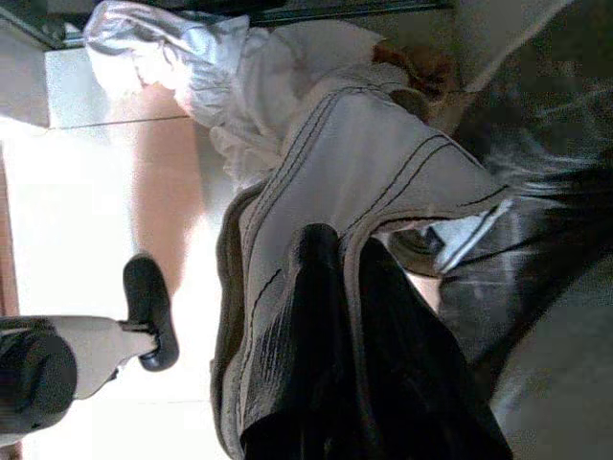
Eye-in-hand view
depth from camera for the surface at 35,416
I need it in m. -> ~0.306 m
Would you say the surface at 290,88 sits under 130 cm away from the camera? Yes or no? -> yes
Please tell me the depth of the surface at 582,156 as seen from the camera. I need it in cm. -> ~15.2 cm
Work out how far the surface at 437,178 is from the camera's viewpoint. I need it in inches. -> ~4.5 in
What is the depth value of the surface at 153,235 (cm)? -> ~64.2 cm
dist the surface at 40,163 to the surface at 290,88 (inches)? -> ~17.7 in
